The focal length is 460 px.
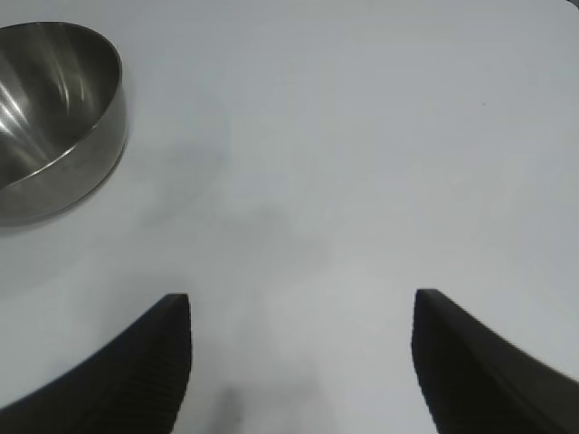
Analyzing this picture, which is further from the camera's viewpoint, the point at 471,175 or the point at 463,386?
the point at 471,175

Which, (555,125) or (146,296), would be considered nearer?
(146,296)

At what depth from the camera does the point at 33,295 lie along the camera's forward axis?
35.3cm

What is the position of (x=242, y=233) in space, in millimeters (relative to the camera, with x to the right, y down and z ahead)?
(-42, 22, 382)

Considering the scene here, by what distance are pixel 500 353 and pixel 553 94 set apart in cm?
47.5

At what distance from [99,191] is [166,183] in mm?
58

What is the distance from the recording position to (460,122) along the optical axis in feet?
1.498

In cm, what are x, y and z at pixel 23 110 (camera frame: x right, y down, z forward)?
(-26.4, -9.5, 46.1)

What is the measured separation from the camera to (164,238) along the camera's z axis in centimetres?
38.2

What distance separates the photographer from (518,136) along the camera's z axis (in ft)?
1.453

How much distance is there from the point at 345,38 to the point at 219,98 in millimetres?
174

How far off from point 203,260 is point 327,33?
336 millimetres

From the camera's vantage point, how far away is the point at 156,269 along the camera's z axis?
0.364m

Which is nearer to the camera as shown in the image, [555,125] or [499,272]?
[499,272]

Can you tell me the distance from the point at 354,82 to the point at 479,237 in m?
0.219

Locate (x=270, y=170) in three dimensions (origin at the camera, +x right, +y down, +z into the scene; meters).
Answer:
(-0.021, -0.034, 0.425)

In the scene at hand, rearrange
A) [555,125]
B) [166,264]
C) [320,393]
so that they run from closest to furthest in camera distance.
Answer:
[320,393], [166,264], [555,125]

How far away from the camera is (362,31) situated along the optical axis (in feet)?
1.837

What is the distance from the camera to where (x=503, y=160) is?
424mm

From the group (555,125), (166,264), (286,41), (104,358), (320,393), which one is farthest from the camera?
(286,41)

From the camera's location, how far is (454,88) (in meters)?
0.489

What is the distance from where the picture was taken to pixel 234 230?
0.385 m

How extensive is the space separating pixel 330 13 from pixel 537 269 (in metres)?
0.397
